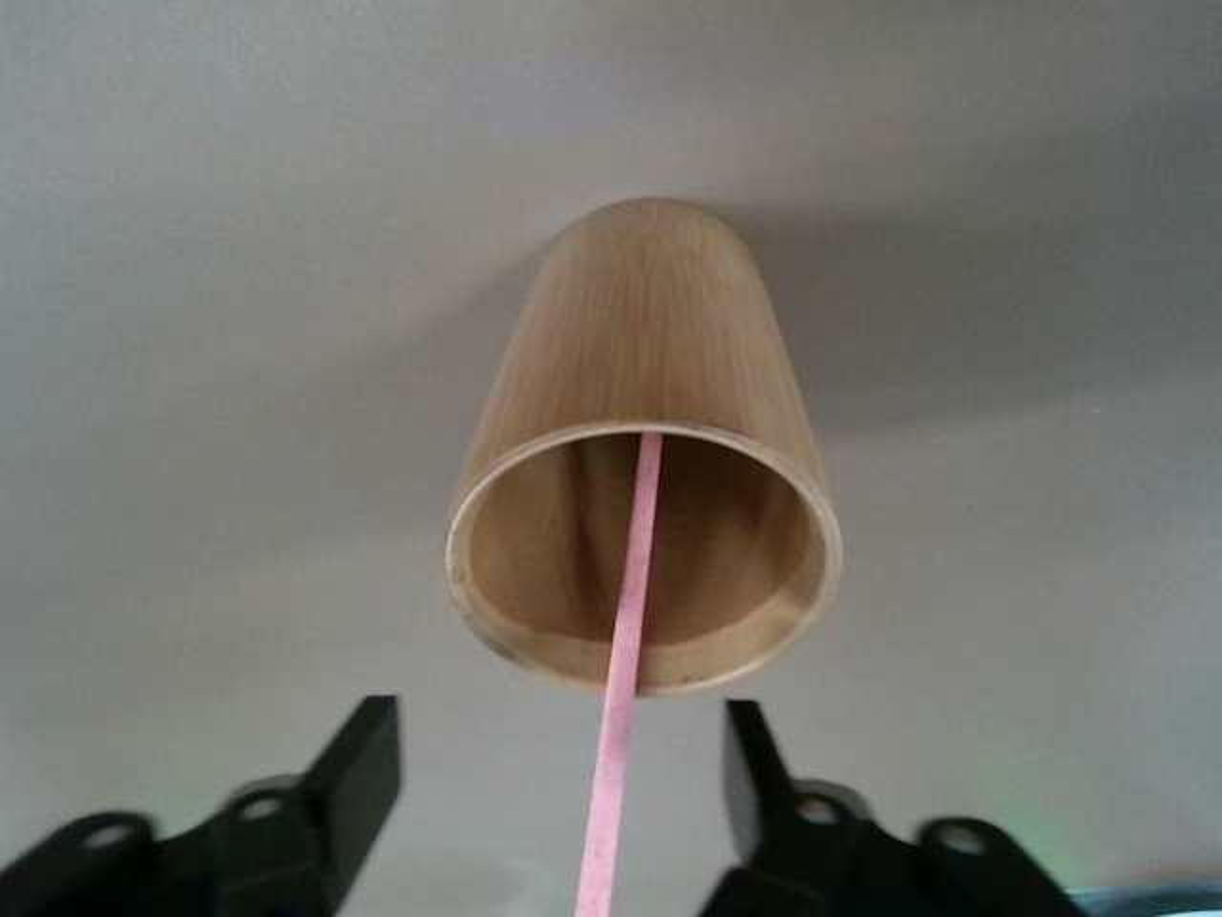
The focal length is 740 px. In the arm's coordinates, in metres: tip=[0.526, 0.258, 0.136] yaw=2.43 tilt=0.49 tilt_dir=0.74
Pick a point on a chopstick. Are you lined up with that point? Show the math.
Chopstick: pixel (625, 669)
Spot straight below the gripper: (596, 482)
Offset right in the image ~ 0.011 m
Offset up in the image ~ 0.001 m
Image right, in the arm's axes = (cos(yaw), sin(yaw)) = (cos(2.43), sin(2.43)) = (-0.757, 0.653)
Image up, in the arm's axes = (-sin(yaw), cos(yaw)) = (-0.653, -0.757)
Move = offset right * image right + offset up * image up = 0.011 * (-0.757, 0.653) + 0.001 * (-0.653, -0.757) = (-0.009, 0.006) m
Goal = tip + move = (0.526, 0.258) + (-0.009, 0.006) = (0.517, 0.264) m
Length of the move = sqrt((-0.009)**2 + 0.006**2) = 0.011 m
Lined up (within 0.02 m)? 0.011 < 0.02, so yes
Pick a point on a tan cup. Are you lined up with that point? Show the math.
Tan cup: pixel (657, 325)
Spot straight below the gripper: (596, 482)
Offset right in the image ~ 0.018 m
Offset up in the image ~ 0.071 m
Image right, in the arm's axes = (cos(yaw), sin(yaw)) = (cos(2.43), sin(2.43)) = (-0.757, 0.653)
Image up, in the arm's axes = (-sin(yaw), cos(yaw)) = (-0.653, -0.757)
Move = offset right * image right + offset up * image up = 0.018 * (-0.757, 0.653) + 0.071 * (-0.653, -0.757) = (-0.060, -0.042) m
Goal = tip + move = (0.526, 0.258) + (-0.060, -0.042) = (0.466, 0.216) m
Length of the move = sqrt((-0.060)**2 + (-0.042)**2) = 0.073 m
Lined up (within 0.02 m)? 0.073 >= 0.02, so no
